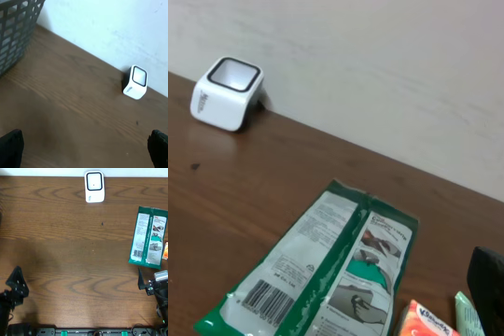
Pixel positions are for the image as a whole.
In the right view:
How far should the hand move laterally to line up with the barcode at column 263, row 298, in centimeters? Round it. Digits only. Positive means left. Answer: 4
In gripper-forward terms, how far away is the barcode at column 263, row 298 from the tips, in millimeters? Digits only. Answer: 113
